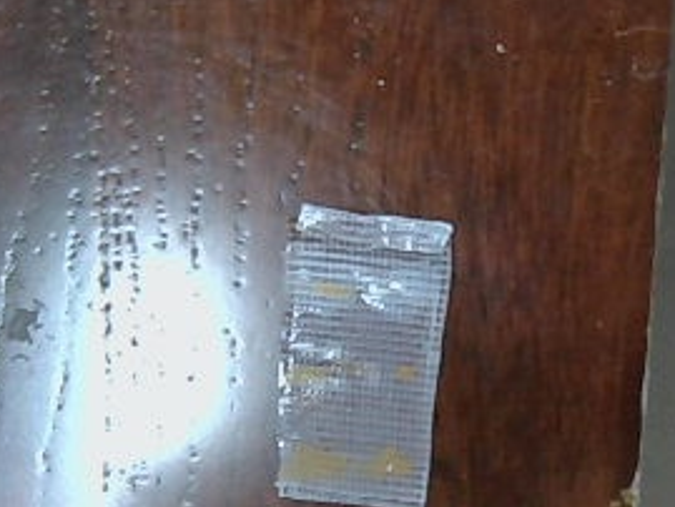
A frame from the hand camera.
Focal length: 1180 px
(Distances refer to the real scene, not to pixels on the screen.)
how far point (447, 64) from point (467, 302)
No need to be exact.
5 cm.
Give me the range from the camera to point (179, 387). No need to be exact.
24 cm.
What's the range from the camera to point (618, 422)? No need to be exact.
23 cm.
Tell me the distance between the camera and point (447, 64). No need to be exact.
23 cm.
